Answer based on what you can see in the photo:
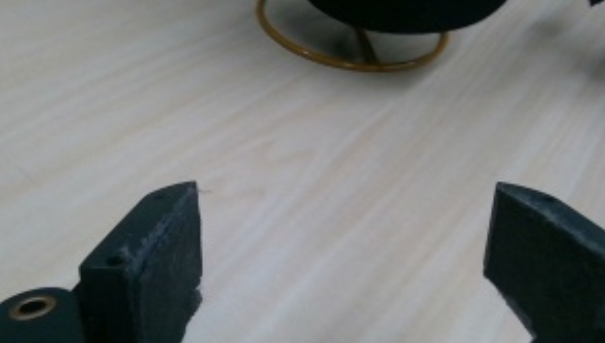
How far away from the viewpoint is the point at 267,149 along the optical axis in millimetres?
263

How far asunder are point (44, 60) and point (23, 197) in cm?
11.9

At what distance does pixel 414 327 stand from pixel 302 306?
0.165 feet

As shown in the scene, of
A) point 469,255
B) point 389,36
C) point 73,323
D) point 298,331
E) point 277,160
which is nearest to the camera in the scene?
point 73,323

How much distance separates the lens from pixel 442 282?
0.213 m

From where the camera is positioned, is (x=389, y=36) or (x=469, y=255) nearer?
(x=469, y=255)

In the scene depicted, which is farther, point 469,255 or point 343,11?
point 343,11

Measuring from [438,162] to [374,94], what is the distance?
7.1 cm

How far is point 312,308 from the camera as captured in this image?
0.647ft

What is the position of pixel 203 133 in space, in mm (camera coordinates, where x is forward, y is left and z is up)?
(267, 59, 22)

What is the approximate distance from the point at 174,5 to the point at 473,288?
1.005 ft

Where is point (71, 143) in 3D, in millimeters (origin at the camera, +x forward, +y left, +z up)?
(250, 129, 15)

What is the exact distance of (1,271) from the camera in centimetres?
19.4

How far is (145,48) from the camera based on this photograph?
1.047 ft

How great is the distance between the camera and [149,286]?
7.2 centimetres

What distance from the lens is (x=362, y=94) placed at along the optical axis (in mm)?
311

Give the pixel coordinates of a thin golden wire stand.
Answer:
[370, 67]

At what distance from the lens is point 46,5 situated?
13.54 inches
